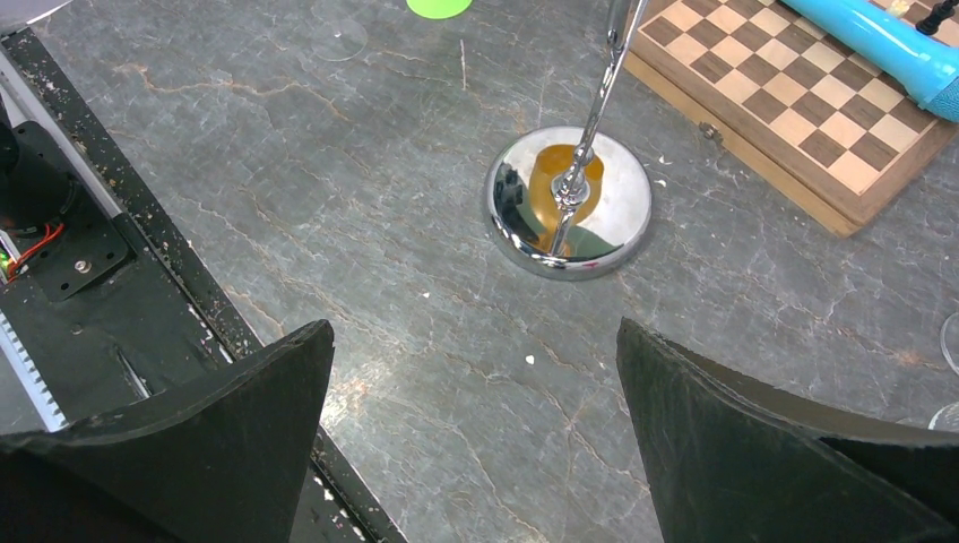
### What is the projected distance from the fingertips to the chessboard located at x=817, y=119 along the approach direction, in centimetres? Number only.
30.0

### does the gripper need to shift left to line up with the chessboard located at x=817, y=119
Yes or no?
No.

